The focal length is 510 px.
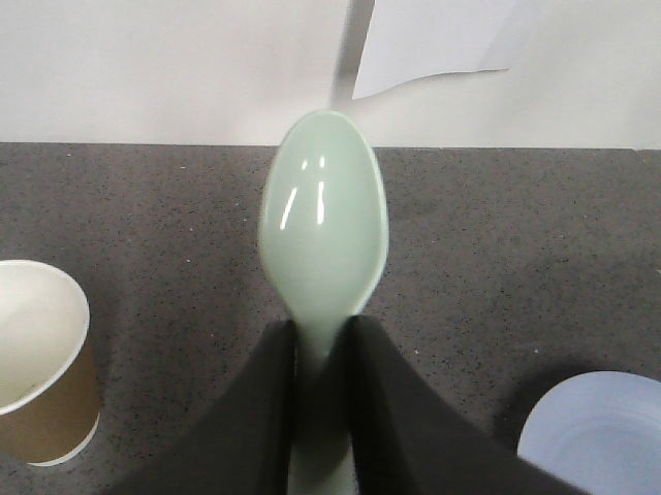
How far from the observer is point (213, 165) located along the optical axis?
20.33 inches

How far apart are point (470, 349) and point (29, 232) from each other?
0.386 metres

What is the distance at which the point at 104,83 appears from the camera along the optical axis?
46.1cm

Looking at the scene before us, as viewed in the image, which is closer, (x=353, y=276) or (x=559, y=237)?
(x=353, y=276)

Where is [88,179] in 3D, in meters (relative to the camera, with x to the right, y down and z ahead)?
(-0.221, -0.041, 0.476)

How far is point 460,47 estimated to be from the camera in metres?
0.476

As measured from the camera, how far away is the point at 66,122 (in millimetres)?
485

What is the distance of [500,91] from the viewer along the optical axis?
0.549 m

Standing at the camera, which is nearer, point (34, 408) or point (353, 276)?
point (353, 276)

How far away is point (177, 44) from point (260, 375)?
0.417 meters

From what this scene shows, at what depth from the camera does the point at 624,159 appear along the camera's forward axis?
0.643m

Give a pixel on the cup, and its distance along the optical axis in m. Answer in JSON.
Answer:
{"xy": [36, 371], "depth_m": 0.334}

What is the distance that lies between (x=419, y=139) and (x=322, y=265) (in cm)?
48.6

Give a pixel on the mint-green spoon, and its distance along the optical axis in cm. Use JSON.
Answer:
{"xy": [321, 226], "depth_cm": 12.3}

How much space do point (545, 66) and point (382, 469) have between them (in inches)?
21.50

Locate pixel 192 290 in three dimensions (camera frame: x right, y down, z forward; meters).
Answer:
(-0.109, 0.056, 0.423)

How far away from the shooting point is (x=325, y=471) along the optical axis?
0.366 feet

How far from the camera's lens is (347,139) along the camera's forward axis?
133mm

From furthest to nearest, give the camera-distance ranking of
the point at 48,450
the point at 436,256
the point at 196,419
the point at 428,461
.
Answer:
the point at 436,256 > the point at 196,419 > the point at 48,450 > the point at 428,461
